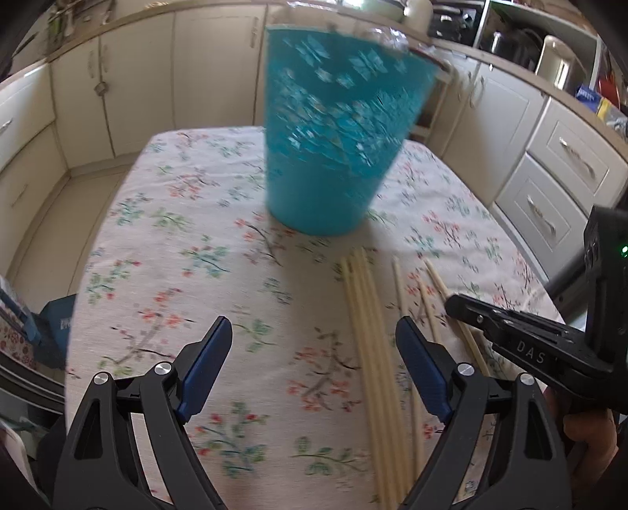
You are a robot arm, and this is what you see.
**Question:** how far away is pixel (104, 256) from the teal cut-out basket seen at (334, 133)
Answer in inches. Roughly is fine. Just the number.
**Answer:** 8

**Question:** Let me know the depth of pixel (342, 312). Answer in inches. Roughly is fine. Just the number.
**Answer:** 7

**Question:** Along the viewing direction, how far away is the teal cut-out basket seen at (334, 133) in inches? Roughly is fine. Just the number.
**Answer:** 5

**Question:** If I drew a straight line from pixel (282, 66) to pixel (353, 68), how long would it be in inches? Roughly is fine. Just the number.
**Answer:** 2

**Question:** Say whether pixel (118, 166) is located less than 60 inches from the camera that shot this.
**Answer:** yep

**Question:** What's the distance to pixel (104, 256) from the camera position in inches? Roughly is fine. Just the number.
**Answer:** 6

